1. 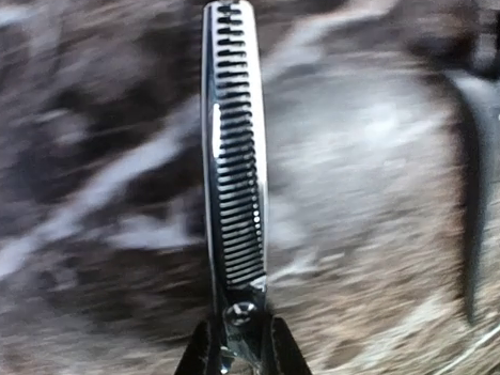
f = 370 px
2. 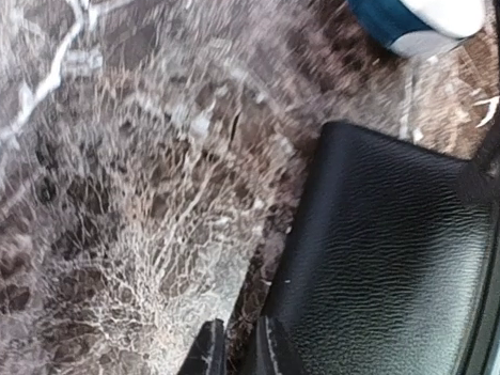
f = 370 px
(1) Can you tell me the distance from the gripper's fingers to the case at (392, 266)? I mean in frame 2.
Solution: 11.3 cm
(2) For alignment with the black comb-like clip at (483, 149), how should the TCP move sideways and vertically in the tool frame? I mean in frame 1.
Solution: Right: 6.7 cm, up: 5.0 cm
